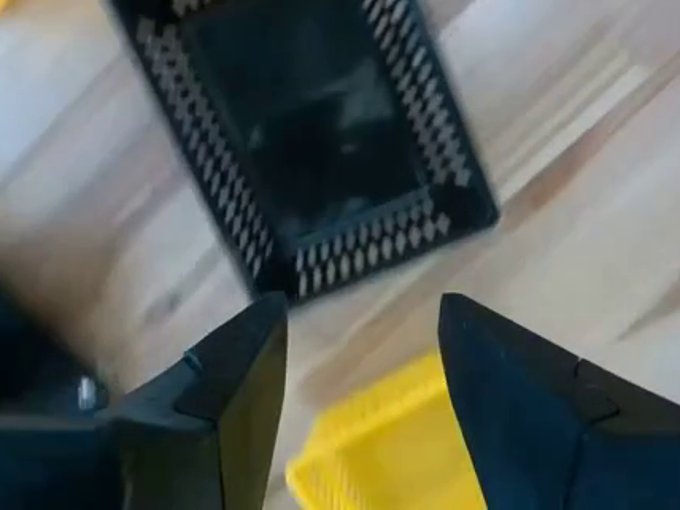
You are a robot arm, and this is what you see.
1. Does the black basket located at column 275, row 27 fall outside a 300 mm radius around the gripper's fingertips? Yes or no?
no
2. With a reach of 100 mm from the fingertips, would the gripper be able to touch the yellow basket located at column 383, row 459 without moving the arm? Yes or no?
no
